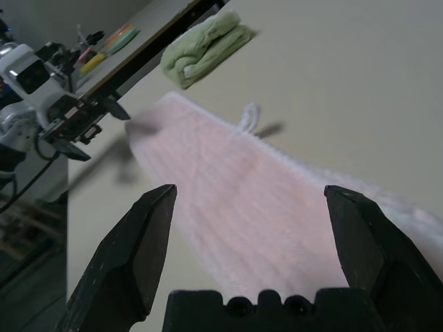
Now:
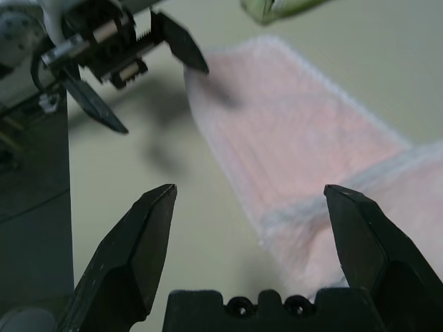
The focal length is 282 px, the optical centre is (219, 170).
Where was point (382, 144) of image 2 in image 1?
[226, 141]
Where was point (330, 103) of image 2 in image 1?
[207, 126]
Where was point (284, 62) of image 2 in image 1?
[189, 109]
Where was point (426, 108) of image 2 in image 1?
[252, 113]
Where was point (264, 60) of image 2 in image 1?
[179, 111]
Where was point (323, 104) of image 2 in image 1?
[203, 128]
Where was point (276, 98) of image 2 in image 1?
[180, 133]
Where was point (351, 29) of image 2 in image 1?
[228, 76]
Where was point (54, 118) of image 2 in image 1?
hidden
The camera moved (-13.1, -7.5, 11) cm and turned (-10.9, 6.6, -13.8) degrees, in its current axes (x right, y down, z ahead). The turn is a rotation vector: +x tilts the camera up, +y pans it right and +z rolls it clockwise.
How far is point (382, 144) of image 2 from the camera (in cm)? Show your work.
In image 1: (226, 141)
Lens distortion: small
Without the rotation = (226, 141) rotated by (10.9, -6.6, 13.8) degrees = (207, 84)
Parallax in x = 207 - 382 = -175 px
Pixels from centre = 207 - 219 = -12 px
Depth = (focal length × move right - pixels from centre × move ahead) / parallax = (282 × (-13.1) - (-12) × 11) / (-175) = (-3694.2 - (-132)) / (-175) = -3562.2 / (-175) = 20.4 cm
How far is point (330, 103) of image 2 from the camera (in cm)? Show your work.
In image 1: (207, 126)
Lens distortion: small
Without the rotation = (207, 126) rotated by (10.9, -6.6, 13.8) degrees = (191, 63)
Parallax in x = 191 - 330 = -139 px
Pixels from centre = 191 - 219 = -28 px
Depth = (focal length × move right - pixels from centre × move ahead) / parallax = (282 × (-13.1) - (-28) × 11) / (-139) = (-3694.2 - (-308)) / (-139) = -3386.2 / (-139) = 24.4 cm
